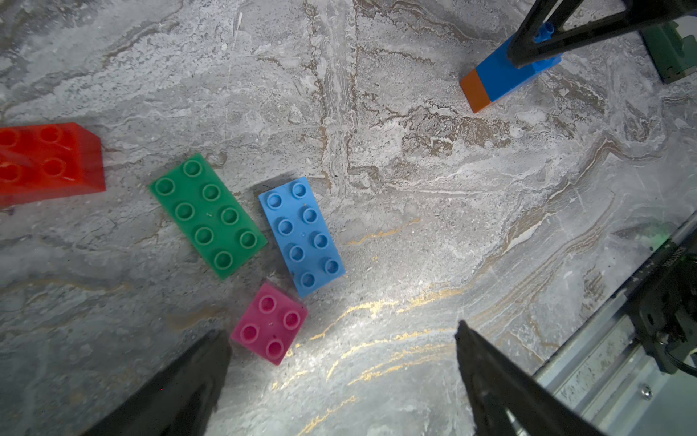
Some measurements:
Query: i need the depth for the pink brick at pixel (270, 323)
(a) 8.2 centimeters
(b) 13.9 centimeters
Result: b
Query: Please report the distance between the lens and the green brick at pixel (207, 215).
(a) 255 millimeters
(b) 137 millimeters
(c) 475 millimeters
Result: b
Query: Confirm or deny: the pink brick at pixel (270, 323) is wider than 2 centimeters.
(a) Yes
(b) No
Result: a
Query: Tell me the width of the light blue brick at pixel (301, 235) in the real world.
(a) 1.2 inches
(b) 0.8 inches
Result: a
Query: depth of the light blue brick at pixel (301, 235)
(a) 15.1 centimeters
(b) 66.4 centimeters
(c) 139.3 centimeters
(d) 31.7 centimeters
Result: a
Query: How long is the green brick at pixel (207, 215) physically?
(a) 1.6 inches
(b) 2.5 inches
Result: b
